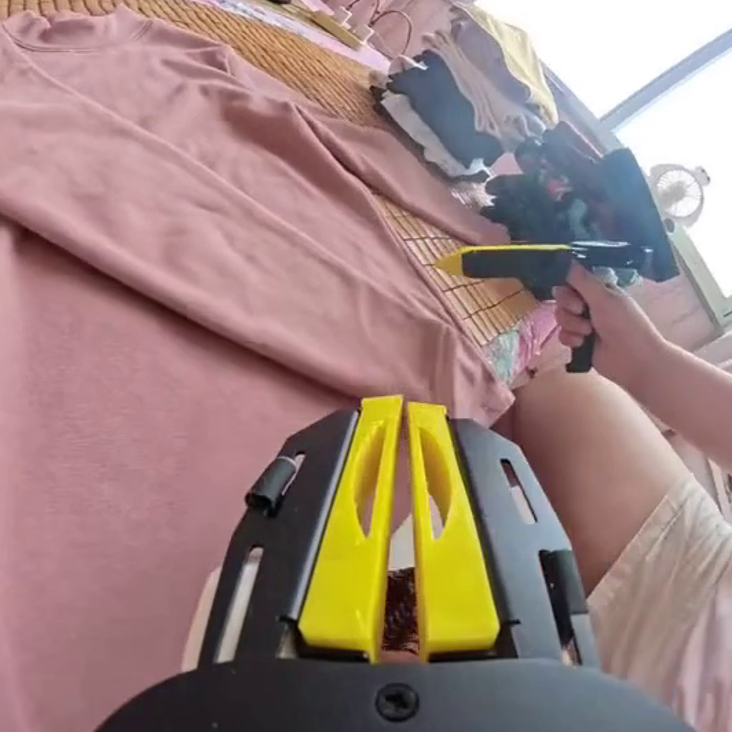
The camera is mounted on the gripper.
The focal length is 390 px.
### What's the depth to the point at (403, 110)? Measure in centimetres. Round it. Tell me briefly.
In camera coordinates, the point at (403, 110) has a depth of 76 cm.

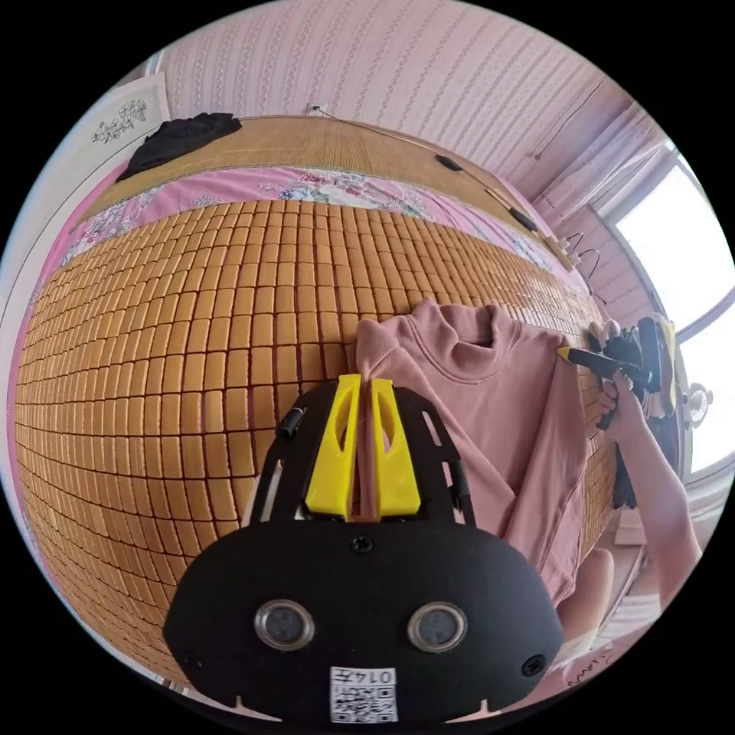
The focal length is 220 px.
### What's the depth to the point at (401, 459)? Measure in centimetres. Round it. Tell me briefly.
In camera coordinates, the point at (401, 459) has a depth of 8 cm.

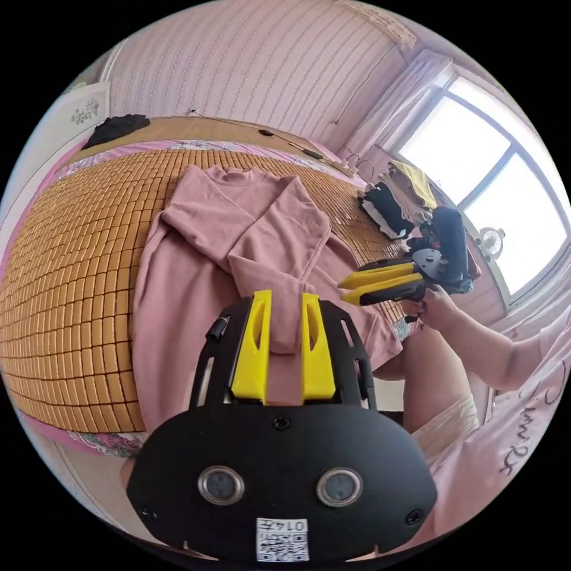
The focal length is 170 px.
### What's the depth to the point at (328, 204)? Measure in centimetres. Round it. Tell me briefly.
In camera coordinates, the point at (328, 204) has a depth of 64 cm.

